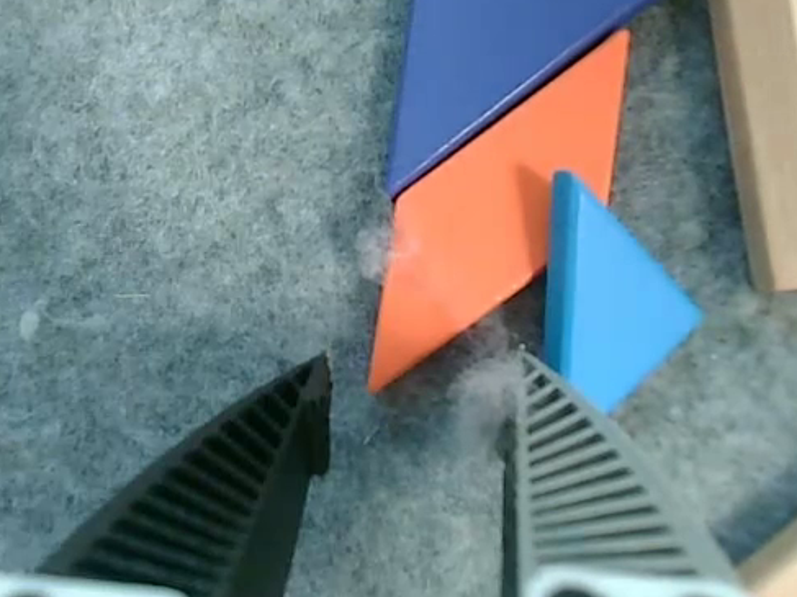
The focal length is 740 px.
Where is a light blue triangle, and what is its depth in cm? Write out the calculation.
Pixel: (609, 305)
Edge pixels: (543, 332), (637, 242)
Apparent size = √((637 - 543)² + (332 - 242)²) = 130 px
True size ≈ 2.0 cm
Distance = focal length · true size / apparent size = 740 · 2.0 / 130 = 11.4 cm
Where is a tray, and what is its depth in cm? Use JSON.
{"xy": [783, 67], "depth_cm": 11.9}
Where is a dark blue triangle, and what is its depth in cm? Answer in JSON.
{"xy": [513, 26], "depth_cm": 12.7}
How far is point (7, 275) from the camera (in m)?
0.151
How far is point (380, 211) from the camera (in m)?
0.138
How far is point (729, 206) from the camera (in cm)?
12.7
